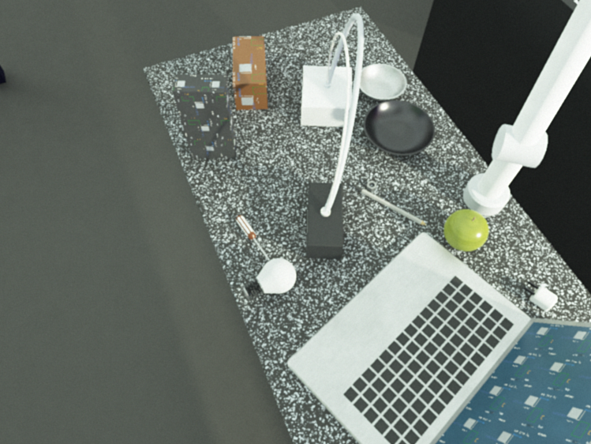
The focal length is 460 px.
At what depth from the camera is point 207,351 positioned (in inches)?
62.27

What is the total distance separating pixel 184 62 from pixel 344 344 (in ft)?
2.24

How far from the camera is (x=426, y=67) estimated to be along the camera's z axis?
1.32m

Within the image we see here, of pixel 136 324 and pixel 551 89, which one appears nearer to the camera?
pixel 551 89

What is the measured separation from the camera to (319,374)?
0.66 m

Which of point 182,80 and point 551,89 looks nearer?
point 551,89

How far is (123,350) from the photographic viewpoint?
1582 millimetres

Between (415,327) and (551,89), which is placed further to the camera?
(415,327)

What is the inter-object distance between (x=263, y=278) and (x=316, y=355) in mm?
138

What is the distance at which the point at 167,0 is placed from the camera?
2.52 meters

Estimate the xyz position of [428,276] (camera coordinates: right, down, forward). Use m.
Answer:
(0.215, 0.088, 0.739)

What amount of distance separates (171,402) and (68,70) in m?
1.67

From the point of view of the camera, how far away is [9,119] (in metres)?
2.09

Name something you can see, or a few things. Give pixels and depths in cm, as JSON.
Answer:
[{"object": "bowl", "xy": [382, 82], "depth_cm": 96.4}, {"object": "laptop", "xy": [458, 369], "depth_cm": 66.7}, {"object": "box", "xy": [206, 114], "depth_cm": 76.4}, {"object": "pencil", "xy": [390, 205], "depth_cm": 81.0}]

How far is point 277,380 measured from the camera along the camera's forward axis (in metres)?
0.67

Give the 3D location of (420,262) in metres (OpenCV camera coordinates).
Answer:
(0.205, 0.067, 0.751)

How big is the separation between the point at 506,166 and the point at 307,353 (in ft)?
1.37

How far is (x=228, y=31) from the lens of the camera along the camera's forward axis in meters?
2.40
